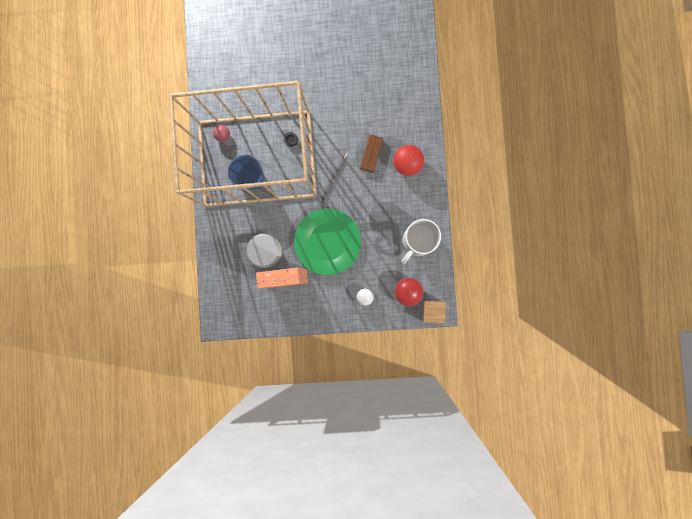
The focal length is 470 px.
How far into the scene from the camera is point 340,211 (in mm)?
1198

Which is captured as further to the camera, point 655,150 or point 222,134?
point 655,150

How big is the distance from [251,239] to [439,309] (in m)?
0.498

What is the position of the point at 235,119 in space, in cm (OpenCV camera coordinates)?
(-28.7, -36.3, 122.8)

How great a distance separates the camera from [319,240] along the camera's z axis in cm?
120.9

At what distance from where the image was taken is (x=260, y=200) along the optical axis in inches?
47.83

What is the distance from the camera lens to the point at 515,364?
69.65 inches

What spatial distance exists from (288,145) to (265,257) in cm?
29.8

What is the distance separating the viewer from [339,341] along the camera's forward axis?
5.912 ft

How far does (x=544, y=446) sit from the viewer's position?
68.93 inches

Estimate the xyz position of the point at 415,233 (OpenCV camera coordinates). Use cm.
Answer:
(17.7, -6.7, 119.9)

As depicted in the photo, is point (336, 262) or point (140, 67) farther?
point (140, 67)

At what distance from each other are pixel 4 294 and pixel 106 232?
47.6cm

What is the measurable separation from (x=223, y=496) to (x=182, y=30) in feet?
5.735

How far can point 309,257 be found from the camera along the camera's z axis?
1.202m

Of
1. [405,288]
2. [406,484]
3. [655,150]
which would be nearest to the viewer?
[406,484]

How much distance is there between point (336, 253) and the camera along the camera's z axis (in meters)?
1.206
